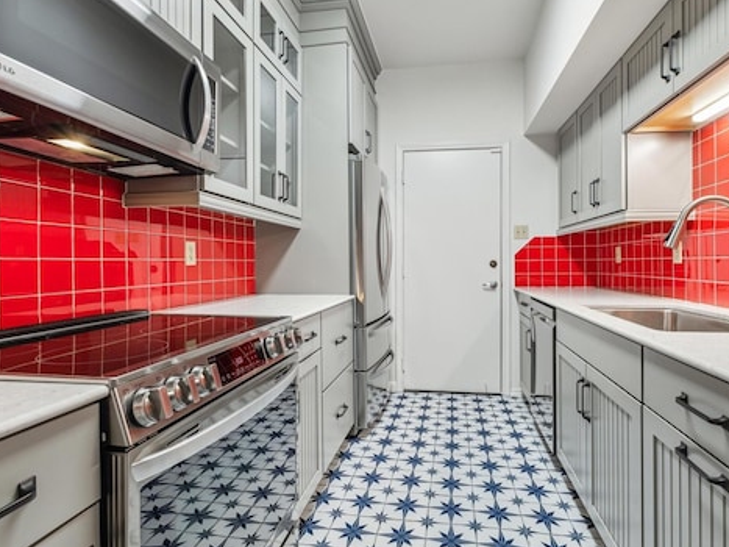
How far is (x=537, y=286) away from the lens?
10.9 feet

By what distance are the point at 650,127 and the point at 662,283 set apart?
2.74 feet

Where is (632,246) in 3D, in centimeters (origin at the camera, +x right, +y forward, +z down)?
(164, 261, -17)

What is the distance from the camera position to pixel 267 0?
215 cm

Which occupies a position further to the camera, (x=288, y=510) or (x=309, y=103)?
(x=309, y=103)

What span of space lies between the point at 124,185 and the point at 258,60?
837 millimetres

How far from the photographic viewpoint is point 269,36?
7.20 ft

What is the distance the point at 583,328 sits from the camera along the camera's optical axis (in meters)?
1.72

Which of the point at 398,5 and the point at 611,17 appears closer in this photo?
the point at 611,17

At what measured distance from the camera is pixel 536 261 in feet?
10.9

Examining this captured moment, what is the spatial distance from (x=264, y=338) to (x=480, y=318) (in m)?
2.39

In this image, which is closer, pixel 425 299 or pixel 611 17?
pixel 611 17

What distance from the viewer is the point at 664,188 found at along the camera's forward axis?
201 centimetres

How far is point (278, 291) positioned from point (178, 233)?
806 mm

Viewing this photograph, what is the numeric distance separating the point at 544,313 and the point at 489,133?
1.63 metres

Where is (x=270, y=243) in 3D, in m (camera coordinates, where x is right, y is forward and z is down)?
(-0.55, 2.67, -0.18)

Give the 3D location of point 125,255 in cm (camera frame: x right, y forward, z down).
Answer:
(-86, 166, -7)

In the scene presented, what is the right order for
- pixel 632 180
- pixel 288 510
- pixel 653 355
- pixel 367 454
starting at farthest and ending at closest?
pixel 367 454, pixel 632 180, pixel 288 510, pixel 653 355

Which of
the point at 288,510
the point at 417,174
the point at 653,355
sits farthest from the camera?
the point at 417,174

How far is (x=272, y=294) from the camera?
2624 mm

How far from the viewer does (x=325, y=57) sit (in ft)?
8.51

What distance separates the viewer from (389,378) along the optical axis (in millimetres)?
3446

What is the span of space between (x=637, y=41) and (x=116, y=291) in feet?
7.52
